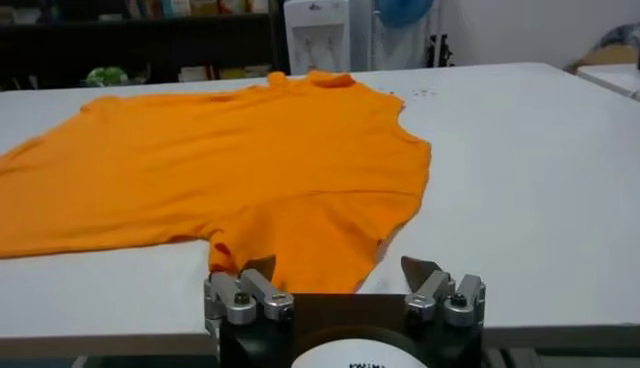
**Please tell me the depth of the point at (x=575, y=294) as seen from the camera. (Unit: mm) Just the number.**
210

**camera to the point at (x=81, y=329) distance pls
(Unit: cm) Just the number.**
20.9

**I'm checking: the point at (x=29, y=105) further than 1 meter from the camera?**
no

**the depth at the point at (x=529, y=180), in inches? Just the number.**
12.6

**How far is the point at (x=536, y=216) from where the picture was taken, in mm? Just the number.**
276

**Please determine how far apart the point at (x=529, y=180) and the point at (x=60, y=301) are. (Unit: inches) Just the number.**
15.9

